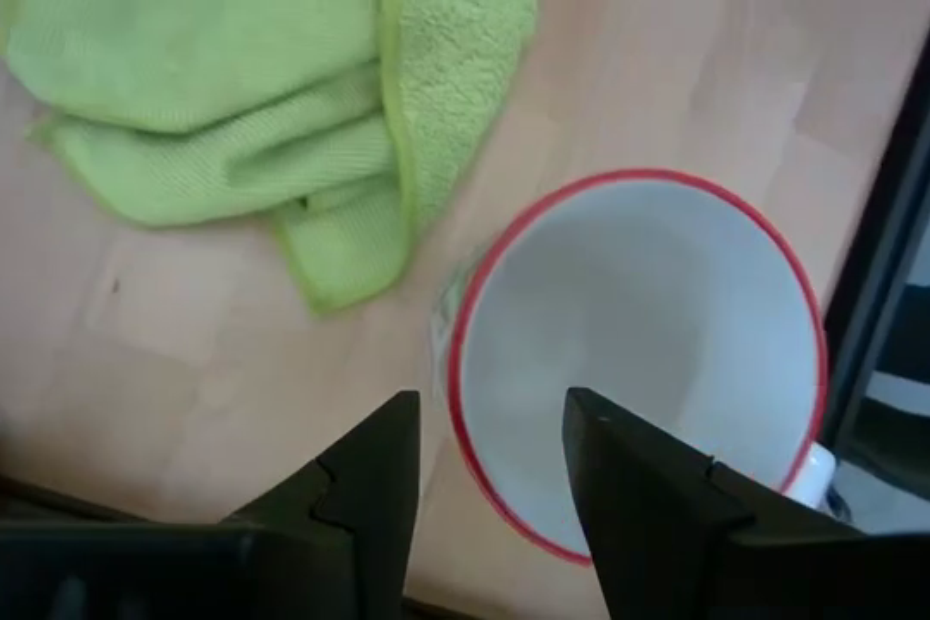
Left or right: which way must the jaws travel to line up with the white mug seen at (658,328)?
right
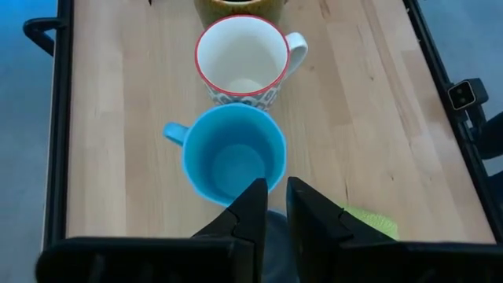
Left or right: which way must the jaws travel to line up with the handle seen at (297,43)?
right
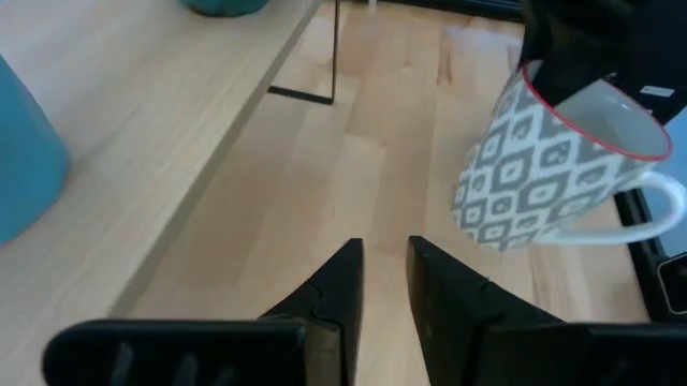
Left or right: which way must the jaws travel to line up with the mug seen at (561,156)?
right
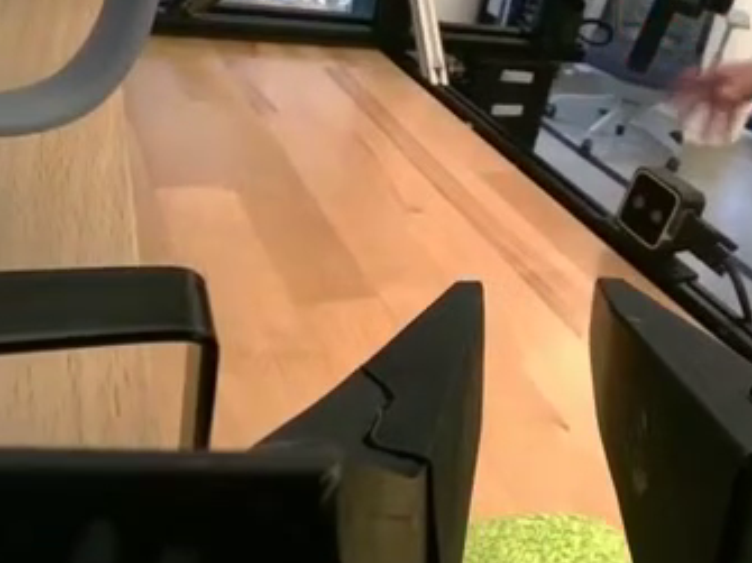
Left or right: which way must the jaws travel to line up with the handle seen at (41,106)?
left
